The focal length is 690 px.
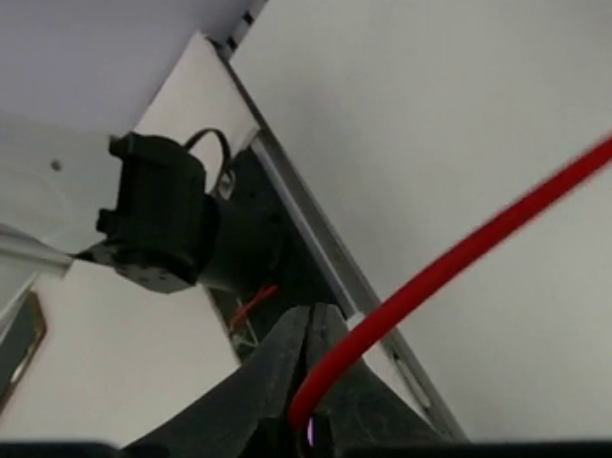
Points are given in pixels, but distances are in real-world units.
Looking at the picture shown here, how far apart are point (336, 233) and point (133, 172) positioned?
14.2 cm

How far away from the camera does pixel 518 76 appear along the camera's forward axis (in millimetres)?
388

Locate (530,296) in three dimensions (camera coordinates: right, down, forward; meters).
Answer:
(0.114, 0.034, 0.347)

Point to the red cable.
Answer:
[597, 154]

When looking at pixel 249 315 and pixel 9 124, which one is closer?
pixel 9 124

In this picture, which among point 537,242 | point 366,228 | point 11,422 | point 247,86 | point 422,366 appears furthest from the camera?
point 11,422

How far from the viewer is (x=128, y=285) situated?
0.67 m

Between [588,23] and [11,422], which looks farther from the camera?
[11,422]

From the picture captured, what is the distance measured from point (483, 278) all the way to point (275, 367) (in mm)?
287

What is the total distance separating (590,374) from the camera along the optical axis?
0.31 metres

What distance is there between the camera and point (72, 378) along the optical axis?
0.71 metres

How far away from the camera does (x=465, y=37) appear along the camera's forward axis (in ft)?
1.40

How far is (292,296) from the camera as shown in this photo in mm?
476

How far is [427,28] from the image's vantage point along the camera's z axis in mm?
455

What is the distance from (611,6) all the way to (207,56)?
40.8cm

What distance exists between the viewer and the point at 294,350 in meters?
0.11

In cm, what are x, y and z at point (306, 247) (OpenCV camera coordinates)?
(0.1, 1.3, 47.9)

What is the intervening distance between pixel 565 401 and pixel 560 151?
128mm
